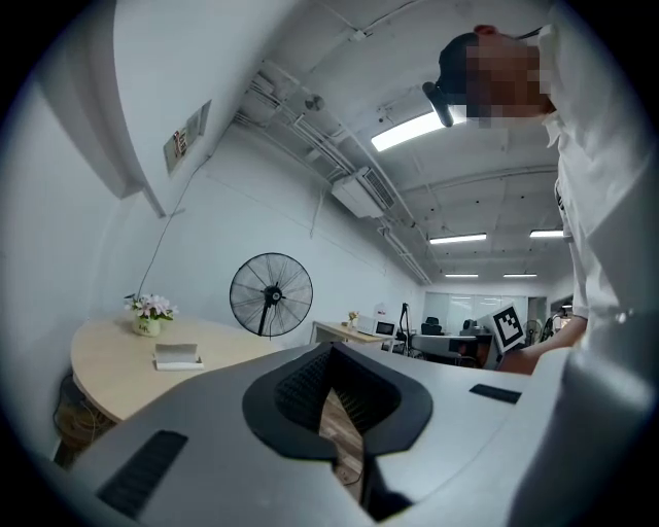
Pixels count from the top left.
Checking: how far is point (198, 299) from my camera right now (cm)?
=> 139 cm
what is distance of point (389, 129) to the camera
Measure in cm.
=> 127 cm
camera to point (381, 277) distance pls
Measure in cm.
=> 395 cm
How far is point (420, 340) to point (389, 129) (cm)?
=> 192 cm
